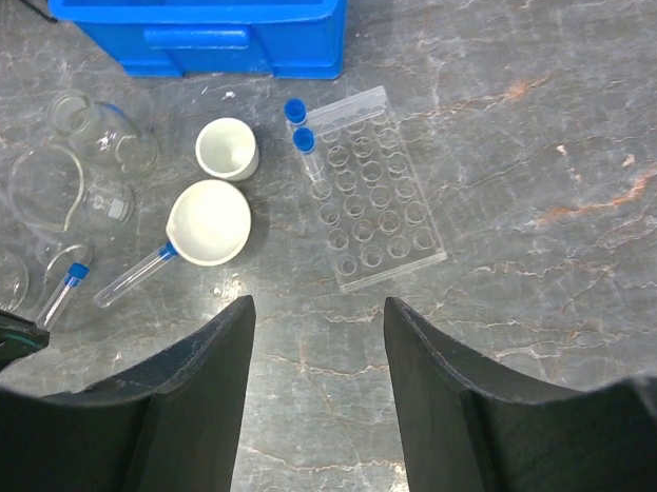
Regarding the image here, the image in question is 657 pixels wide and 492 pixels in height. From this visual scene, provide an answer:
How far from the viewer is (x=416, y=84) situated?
1.082 ft

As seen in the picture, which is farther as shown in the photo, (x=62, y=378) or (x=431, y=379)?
(x=62, y=378)

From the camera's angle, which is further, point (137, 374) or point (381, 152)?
point (381, 152)

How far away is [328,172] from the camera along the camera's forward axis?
0.327 meters

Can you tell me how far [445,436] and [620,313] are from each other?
0.285 metres

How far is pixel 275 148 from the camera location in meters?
0.335

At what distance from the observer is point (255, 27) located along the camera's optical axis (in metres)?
0.274

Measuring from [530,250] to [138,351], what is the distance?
31.2cm

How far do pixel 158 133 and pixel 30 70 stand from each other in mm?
146

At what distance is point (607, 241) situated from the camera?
0.299 m

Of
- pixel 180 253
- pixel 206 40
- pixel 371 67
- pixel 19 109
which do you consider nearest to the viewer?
pixel 206 40

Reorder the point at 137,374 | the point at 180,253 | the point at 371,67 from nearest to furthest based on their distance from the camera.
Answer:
the point at 137,374, the point at 180,253, the point at 371,67

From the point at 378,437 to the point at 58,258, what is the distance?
0.298 metres

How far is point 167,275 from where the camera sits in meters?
0.331

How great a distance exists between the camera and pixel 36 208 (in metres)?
0.352

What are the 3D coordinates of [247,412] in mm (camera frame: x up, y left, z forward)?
(-126, 62, 310)

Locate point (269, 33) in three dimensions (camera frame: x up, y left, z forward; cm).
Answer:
(14.6, 4.0, 28.1)

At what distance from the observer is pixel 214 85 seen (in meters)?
0.348

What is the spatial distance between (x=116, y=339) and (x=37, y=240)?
11.4 cm

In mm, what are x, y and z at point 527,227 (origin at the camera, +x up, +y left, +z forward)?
(14, -148, 306)

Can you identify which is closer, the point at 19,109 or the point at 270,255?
the point at 270,255

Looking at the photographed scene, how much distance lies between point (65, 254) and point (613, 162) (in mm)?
441

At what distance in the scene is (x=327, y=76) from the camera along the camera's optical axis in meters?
0.332
